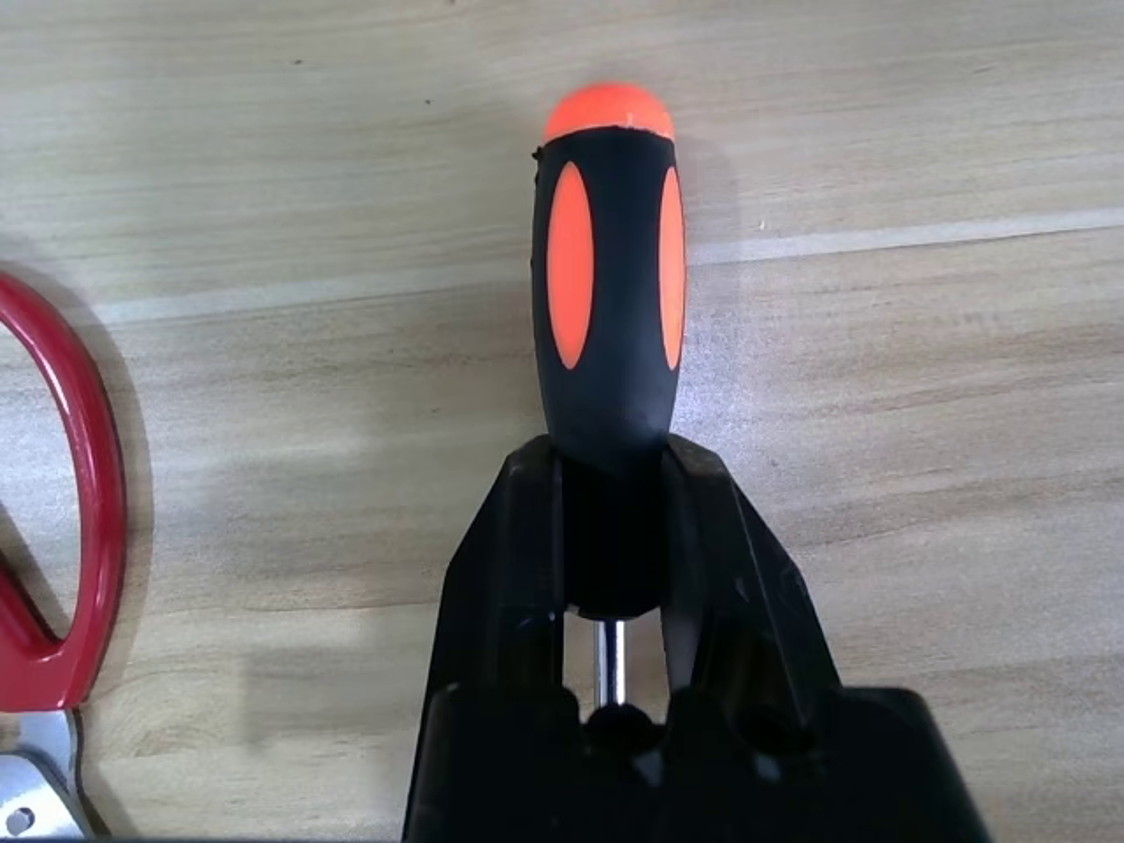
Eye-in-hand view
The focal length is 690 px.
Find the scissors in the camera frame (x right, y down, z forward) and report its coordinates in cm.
(-9.1, 4.5, 12.1)
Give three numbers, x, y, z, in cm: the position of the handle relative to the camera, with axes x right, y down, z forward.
(0.7, -2.4, 10.0)
